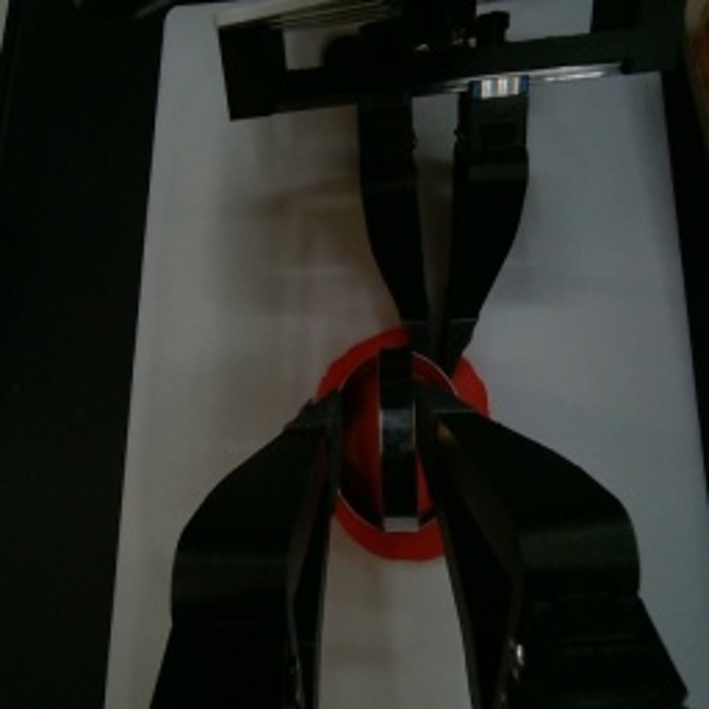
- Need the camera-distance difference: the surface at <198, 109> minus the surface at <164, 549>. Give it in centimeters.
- Subtracting the depth of the surface at <164, 549> from that of the surface at <198, 109> gives 4cm.
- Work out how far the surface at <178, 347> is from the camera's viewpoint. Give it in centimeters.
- Relative to the camera, the surface at <178, 347> sits at a depth of 22cm.
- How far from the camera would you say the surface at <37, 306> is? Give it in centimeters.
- Measured from the camera, the surface at <37, 306> is 23cm away.
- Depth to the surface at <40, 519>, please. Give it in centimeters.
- In camera coordinates, the surface at <40, 519> has a depth of 21cm.
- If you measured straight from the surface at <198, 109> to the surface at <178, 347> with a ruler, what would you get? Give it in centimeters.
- From the surface at <198, 109> to the surface at <178, 347> it is 10cm.
